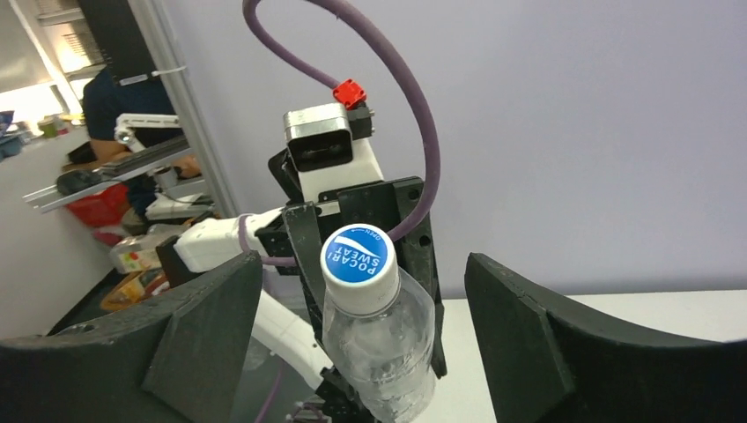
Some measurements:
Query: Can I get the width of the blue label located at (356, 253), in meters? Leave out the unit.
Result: 0.024
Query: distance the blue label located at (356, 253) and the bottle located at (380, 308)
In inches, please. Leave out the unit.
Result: 1.1
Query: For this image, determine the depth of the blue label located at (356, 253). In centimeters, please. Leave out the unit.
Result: 14.7
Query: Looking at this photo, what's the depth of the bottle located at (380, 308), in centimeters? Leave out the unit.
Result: 15.6
